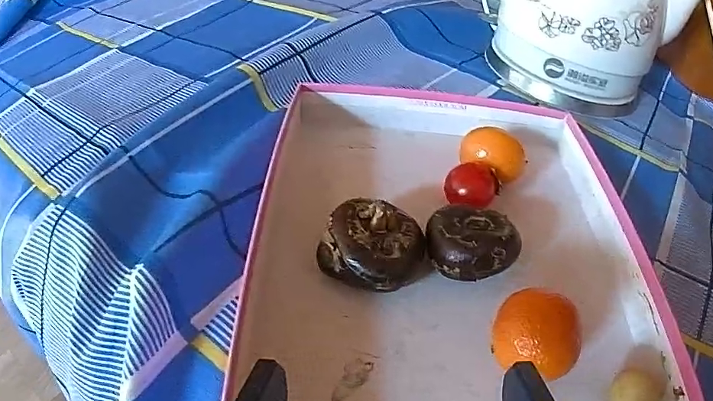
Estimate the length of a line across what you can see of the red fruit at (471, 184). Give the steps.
Physical span ≈ 3.0 cm
Edge pixels: (444, 181), (499, 188)
Apparent span = √((499 − 444)² + (188 − 181)²) = 55 px
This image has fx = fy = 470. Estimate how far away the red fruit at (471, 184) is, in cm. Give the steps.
Depth = focal length × physical span / apparent span = 470 × 3.0 / 55 = 25.6 cm
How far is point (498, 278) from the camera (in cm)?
23.1
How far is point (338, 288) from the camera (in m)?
0.214
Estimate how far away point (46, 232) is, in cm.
20.7
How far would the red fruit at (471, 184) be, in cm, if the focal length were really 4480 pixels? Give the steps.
Depth = focal length × physical span / apparent span = 4480 × 3.0 / 55 = 244.4 cm
